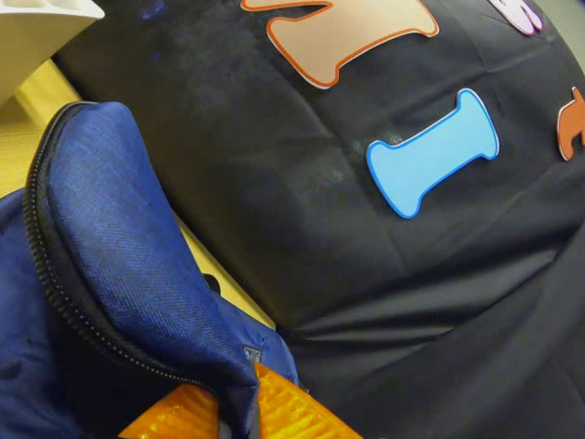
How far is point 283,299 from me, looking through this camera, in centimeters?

57.0

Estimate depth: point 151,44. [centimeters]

38.4

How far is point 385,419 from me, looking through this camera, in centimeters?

54.3

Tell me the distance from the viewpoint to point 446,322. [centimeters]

62.3

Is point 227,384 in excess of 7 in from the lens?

Nope

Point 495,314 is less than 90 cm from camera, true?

Yep

